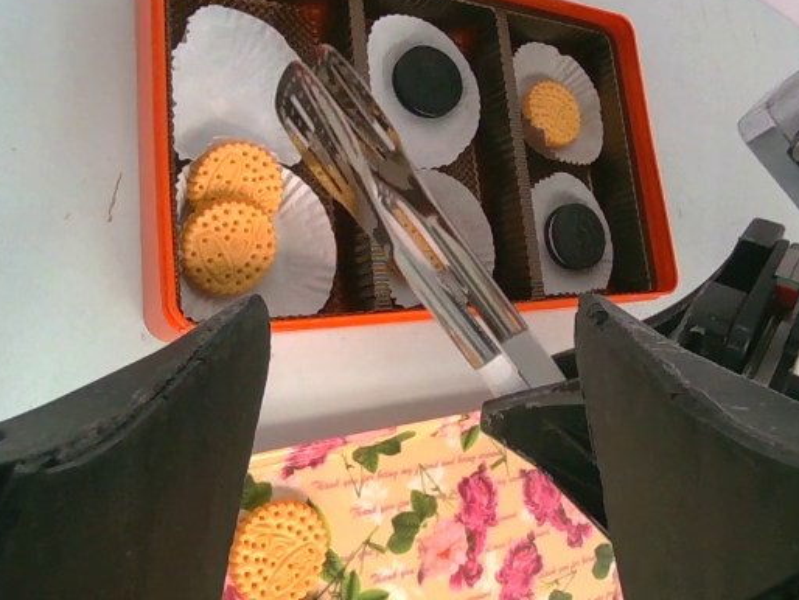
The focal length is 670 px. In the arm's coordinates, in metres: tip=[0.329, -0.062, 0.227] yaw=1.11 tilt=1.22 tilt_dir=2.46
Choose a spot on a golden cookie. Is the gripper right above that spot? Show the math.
Golden cookie: pixel (280, 541)
Spot straight below the gripper: (197, 369)
Gap right in the image ≈ 0.043 m
Gap up in the image ≈ -0.082 m
Image right, in the arm's axes = (cos(yaw), sin(yaw)) = (cos(1.11), sin(1.11)) = (0.445, 0.896)
Image up, in the arm's axes = (-sin(yaw), cos(yaw)) = (-0.896, 0.445)
Move = gap right × image right + gap up × image up = 0.043 × (0.445, 0.896) + (-0.082) × (-0.896, 0.445) = (0.093, 0.002) m
Goal = tip + move = (0.329, -0.062) + (0.093, 0.002) = (0.422, -0.060) m
Distance to move = √(0.093² + 0.002²) = 0.093 m
Lined up (within 0.02 m)? 0.093 ≥ 0.02, so no
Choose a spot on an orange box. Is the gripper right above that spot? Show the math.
Orange box: pixel (537, 16)
Spot straight below the gripper: (197, 369)
Gap right in the image ≈ 0.187 m
Gap up in the image ≈ 0.233 m
Image right, in the arm's axes = (cos(yaw), sin(yaw)) = (cos(1.11), sin(1.11)) = (0.445, 0.896)
Image up, in the arm's axes = (-sin(yaw), cos(yaw)) = (-0.896, 0.445)
Move = gap right × image right + gap up × image up = 0.187 × (0.445, 0.896) + 0.233 × (-0.896, 0.445) = (-0.126, 0.271) m
Goal = tip + move = (0.329, -0.062) + (-0.126, 0.271) = (0.203, 0.209) m
Distance to move = √((-0.126)² + 0.271²) = 0.299 m
Lined up (within 0.02 m)? 0.299 ≥ 0.02, so no
